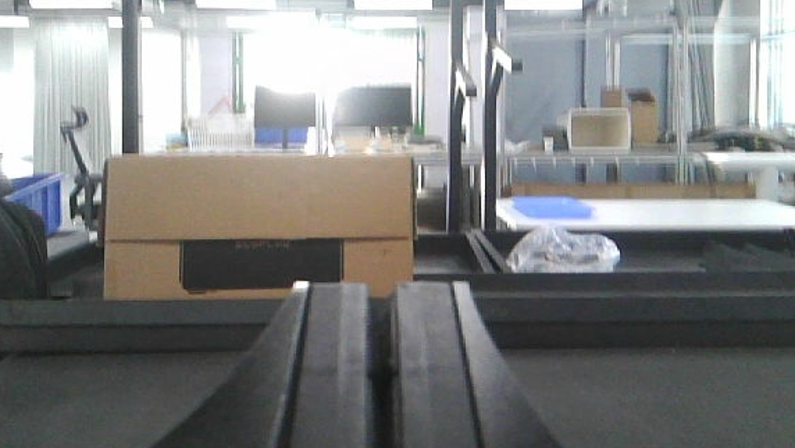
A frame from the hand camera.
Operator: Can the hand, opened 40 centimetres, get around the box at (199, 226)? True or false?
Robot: true
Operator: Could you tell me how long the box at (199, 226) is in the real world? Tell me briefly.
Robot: I'd put the box at (199, 226) at 45.7 centimetres.
